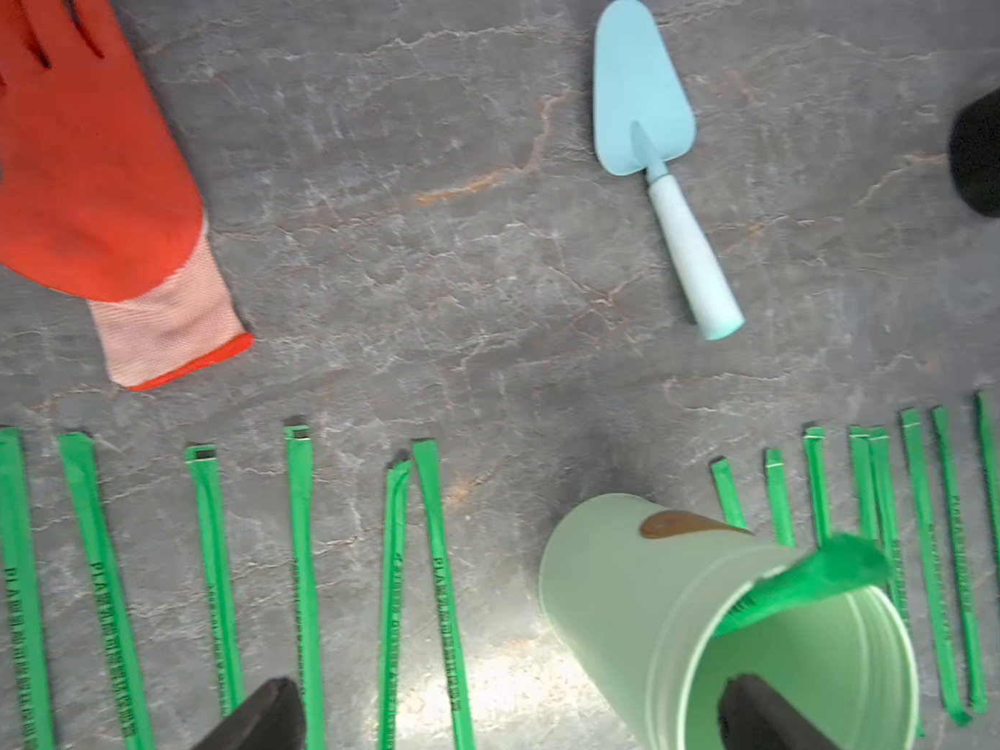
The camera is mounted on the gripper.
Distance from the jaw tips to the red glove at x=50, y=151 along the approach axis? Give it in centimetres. About 21.5cm.
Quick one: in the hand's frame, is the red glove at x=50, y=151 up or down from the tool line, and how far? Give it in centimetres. 9.4cm up.
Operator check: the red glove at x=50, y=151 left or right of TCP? Left.
